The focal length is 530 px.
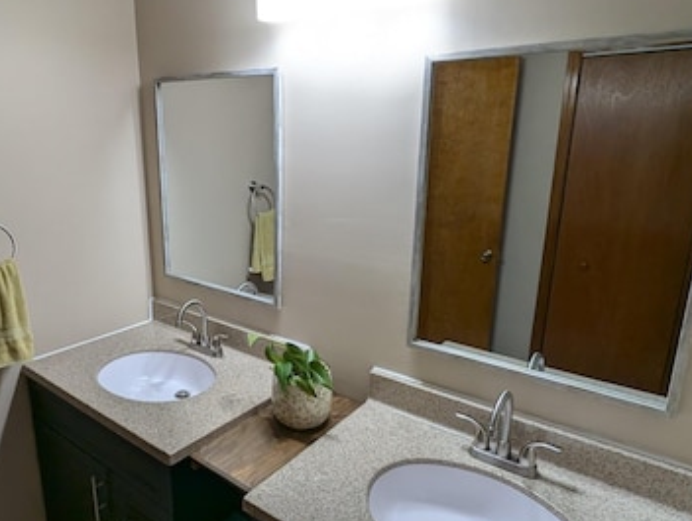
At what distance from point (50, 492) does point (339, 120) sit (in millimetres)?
1612

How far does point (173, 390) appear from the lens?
1761 millimetres

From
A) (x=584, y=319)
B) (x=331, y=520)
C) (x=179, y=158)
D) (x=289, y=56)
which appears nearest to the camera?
(x=331, y=520)

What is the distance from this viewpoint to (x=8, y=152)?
4.92 feet

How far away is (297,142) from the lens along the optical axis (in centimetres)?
156

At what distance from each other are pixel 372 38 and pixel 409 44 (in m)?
0.11

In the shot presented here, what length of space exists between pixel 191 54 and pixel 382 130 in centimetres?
76

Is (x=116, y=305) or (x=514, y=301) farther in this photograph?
(x=116, y=305)

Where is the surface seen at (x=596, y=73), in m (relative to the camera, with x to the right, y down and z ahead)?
(0.49, -0.38, 1.15)

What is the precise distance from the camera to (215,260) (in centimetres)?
185

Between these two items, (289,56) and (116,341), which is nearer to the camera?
(289,56)

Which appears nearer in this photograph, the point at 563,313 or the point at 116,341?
the point at 563,313

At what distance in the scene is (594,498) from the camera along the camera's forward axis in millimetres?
1188

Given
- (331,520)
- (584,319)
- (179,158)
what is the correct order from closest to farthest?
(331,520) → (584,319) → (179,158)

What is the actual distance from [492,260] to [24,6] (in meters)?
1.54

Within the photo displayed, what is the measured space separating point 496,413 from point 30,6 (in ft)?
5.74

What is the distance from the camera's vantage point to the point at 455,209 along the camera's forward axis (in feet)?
4.42

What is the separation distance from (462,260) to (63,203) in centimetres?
130

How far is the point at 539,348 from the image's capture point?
1292 millimetres

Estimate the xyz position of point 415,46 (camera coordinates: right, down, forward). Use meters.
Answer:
(0.16, -0.52, 1.32)

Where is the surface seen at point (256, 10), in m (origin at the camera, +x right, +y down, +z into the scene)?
(-0.27, -0.73, 1.52)

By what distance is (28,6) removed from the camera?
1500mm

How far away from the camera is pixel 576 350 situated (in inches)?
49.1
